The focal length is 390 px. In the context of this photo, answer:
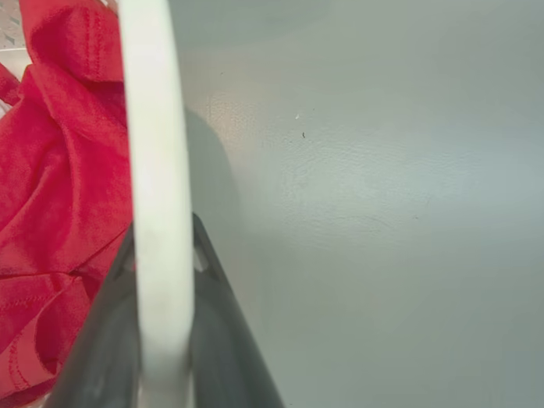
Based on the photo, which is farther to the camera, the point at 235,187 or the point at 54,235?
the point at 235,187

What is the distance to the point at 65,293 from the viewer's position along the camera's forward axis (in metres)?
0.154

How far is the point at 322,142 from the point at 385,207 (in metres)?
0.051

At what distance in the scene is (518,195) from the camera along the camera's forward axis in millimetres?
243

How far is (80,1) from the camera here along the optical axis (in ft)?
0.463

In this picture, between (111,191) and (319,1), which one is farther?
(319,1)

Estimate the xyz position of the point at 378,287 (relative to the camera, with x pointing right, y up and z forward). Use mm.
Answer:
(59, -47, 235)

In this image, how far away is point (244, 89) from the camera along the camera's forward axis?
0.237 meters

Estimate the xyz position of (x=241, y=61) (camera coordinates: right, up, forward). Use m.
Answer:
(-0.019, 0.087, 0.238)

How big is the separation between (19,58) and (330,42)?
7.13 inches

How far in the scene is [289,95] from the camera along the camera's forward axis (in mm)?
239

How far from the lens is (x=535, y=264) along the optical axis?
9.41 inches

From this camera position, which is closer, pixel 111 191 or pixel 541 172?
pixel 111 191

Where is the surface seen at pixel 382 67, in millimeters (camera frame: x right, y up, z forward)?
(62, 79, 243)

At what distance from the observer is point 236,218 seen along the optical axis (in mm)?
232

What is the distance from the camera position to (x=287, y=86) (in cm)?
23.9

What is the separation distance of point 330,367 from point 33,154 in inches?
7.71

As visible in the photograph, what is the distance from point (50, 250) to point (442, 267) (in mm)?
207

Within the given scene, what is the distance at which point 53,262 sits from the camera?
0.154 m

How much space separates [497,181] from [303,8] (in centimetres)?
14.8

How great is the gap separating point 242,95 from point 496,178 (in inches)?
5.87
